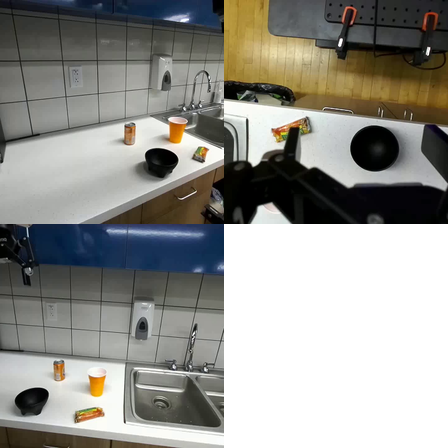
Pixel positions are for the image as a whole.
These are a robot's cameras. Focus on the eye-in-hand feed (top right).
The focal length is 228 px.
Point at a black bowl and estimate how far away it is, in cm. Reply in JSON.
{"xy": [374, 148], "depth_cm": 64.4}
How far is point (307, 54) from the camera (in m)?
1.571
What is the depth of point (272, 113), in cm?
68.2
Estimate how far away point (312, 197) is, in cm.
8.5
